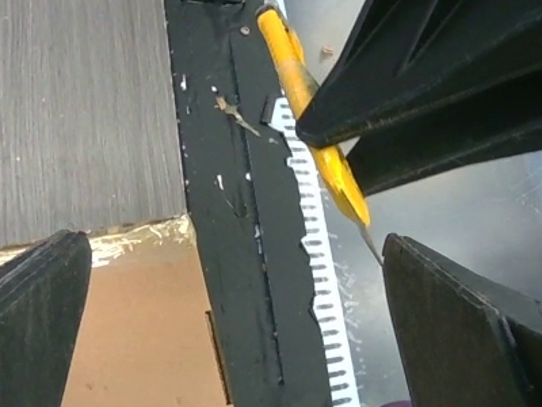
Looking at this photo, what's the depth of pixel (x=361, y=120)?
Approx. 0.160 m
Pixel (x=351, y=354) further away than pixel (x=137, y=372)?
Yes
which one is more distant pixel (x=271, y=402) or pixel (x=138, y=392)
Pixel (x=271, y=402)
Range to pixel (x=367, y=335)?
Approx. 0.469 m
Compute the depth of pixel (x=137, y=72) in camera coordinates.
Approx. 0.447 m
